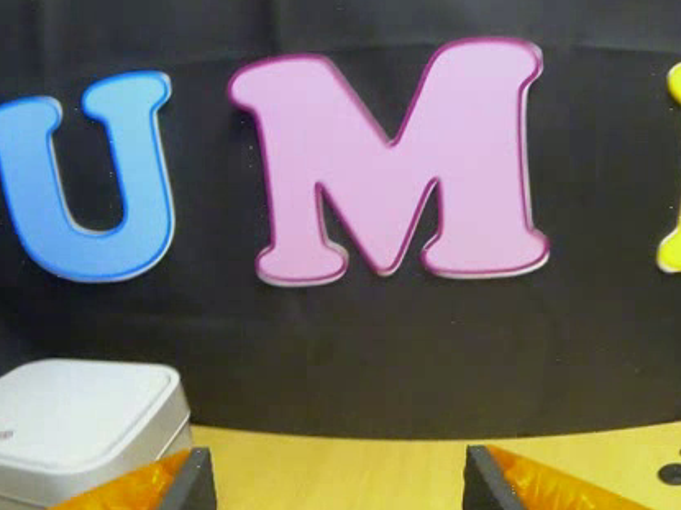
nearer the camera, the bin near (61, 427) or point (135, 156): the bin near (61, 427)
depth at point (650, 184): 53.5cm
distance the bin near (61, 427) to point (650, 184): 65.4cm
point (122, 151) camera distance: 63.1cm
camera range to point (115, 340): 75.3cm
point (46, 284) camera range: 72.1cm
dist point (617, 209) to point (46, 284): 80.1cm
